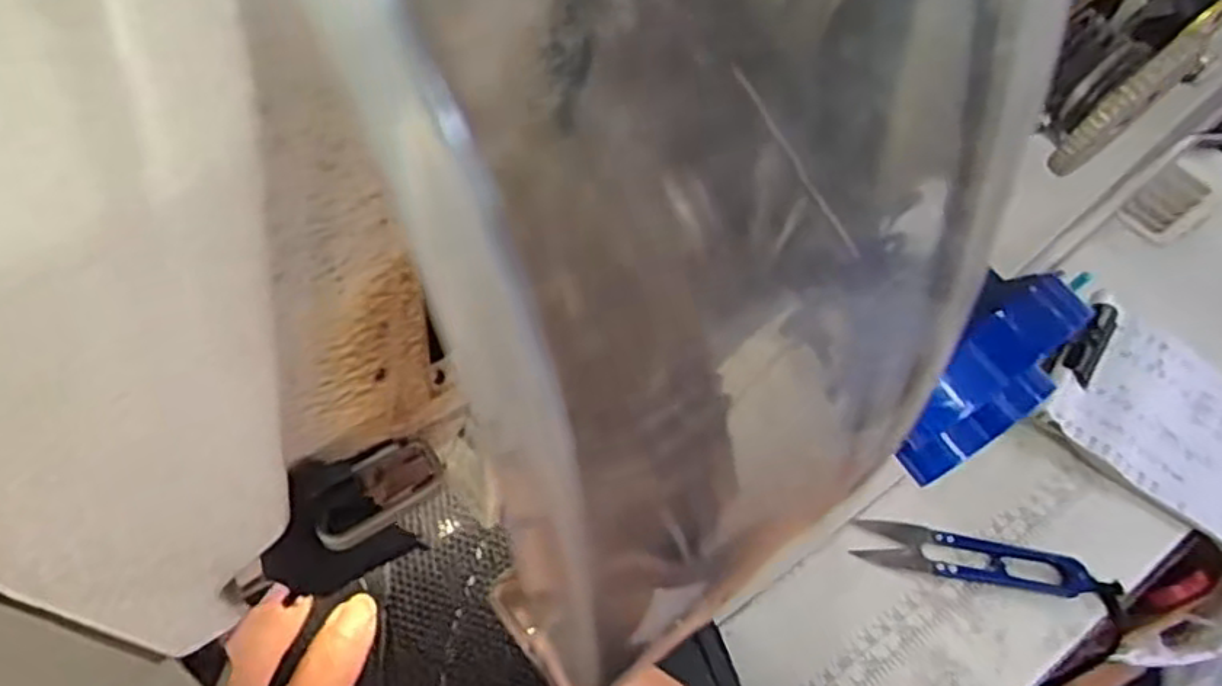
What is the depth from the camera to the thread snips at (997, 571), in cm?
45.9
